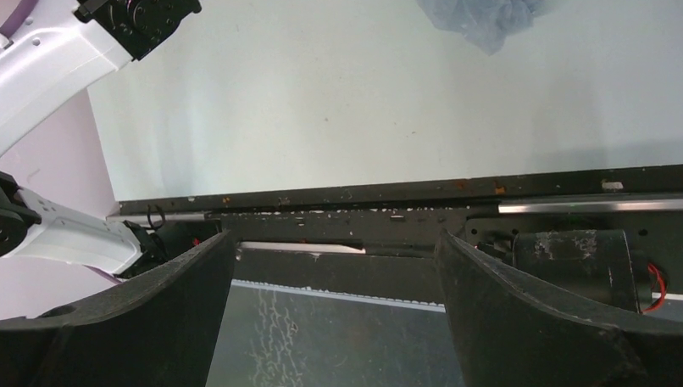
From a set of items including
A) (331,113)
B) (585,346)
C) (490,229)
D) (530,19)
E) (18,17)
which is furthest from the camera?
(331,113)

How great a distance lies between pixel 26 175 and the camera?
0.724 m

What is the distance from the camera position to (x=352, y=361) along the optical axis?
532 millimetres

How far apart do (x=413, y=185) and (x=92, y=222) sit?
0.420 metres

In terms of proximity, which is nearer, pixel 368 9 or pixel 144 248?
pixel 368 9

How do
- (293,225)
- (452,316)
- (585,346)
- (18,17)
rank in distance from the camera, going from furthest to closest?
1. (293,225)
2. (18,17)
3. (452,316)
4. (585,346)

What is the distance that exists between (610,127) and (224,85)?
487 millimetres

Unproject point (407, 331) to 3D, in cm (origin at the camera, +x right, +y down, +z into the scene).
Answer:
(8.5, 17.8, 47.0)

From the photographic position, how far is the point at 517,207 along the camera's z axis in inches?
14.51

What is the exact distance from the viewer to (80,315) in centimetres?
6.8

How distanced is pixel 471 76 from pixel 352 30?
0.148m

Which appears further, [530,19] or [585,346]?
[530,19]

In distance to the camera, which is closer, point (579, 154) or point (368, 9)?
point (579, 154)

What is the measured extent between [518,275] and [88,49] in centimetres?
33.9

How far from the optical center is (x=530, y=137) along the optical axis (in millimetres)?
352

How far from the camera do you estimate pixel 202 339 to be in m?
0.112

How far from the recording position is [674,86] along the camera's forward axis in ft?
0.956

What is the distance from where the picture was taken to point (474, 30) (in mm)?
356

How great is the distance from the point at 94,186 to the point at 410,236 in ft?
2.490

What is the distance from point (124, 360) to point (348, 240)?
1.384 feet

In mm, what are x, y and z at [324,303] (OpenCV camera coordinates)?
(-26, 161, 535)

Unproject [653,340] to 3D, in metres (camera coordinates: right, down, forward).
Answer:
(0.042, 0.020, 0.048)

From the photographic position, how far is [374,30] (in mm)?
411
